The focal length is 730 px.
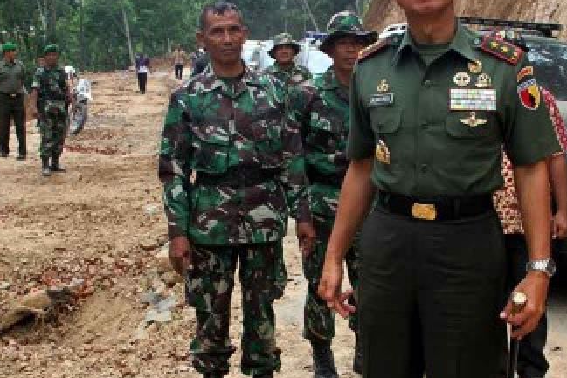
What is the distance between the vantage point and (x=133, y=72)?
4444 centimetres

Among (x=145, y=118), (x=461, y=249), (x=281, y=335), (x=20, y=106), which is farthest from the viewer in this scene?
(x=145, y=118)

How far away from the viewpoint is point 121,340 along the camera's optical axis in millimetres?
5657

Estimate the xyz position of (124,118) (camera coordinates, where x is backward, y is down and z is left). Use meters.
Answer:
(-21.50, -1.98, 4.46)

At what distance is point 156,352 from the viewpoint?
16.8ft

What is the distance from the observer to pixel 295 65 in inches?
330

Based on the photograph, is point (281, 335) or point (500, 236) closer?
point (500, 236)

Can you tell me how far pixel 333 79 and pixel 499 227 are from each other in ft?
6.76

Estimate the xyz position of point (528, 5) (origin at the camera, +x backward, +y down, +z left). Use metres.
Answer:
(-16.52, -4.19, -5.58)

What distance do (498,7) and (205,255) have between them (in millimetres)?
16031

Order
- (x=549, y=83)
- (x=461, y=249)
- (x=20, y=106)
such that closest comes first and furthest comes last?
(x=461, y=249), (x=549, y=83), (x=20, y=106)

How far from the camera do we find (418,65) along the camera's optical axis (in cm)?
226

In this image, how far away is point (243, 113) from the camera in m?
3.59

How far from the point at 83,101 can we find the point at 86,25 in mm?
33120

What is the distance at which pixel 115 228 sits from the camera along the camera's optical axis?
860 centimetres

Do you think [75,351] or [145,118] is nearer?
[75,351]

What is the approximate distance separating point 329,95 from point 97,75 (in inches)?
1606

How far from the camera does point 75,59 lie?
47.3 meters

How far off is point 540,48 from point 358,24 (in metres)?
3.01

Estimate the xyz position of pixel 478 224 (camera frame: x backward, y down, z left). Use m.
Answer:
(-2.18, 0.11, -0.59)

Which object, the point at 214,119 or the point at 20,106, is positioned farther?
the point at 20,106

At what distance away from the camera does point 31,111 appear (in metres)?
24.6

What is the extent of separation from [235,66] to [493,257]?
1.89 m
